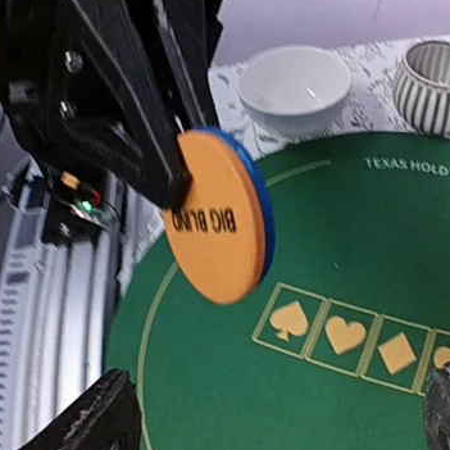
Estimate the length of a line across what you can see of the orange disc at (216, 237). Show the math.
Real size ≈ 4.6 cm
Edge pixels: (196, 132), (230, 303)
Apparent size = sqrt((230 - 196)^2 + (303 - 132)^2) = 174 px
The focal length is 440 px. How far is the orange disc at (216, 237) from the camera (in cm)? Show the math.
Depth = focal length * real size / apparent size = 440 * 4.6 / 174 = 11.6 cm
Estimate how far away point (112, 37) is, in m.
0.123
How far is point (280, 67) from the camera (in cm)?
48.2
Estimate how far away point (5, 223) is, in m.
0.435
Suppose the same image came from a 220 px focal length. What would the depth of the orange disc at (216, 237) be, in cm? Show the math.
Depth = focal length * real size / apparent size = 220 * 4.6 / 174 = 5.8 cm
